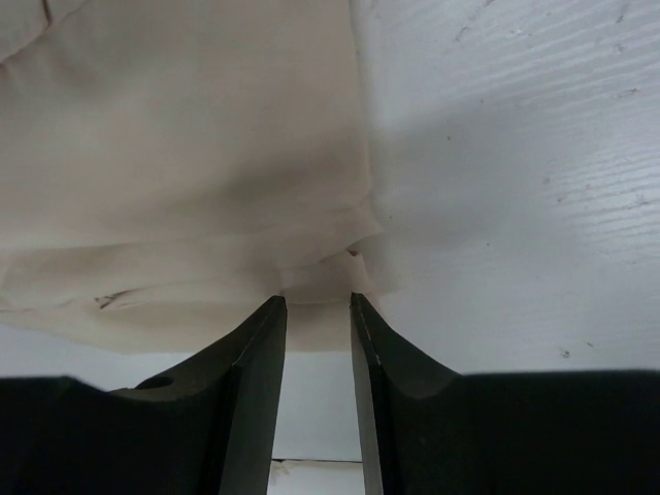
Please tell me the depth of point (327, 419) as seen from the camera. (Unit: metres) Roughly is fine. Its depth is about 0.25m.
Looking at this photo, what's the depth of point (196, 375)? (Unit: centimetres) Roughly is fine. 8cm.
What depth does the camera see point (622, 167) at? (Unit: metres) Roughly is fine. About 0.14m from the camera.
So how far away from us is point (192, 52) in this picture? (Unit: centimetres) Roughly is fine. It's about 15cm away.
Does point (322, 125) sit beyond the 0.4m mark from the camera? no
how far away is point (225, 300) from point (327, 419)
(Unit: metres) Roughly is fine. Straight line: 0.11m.
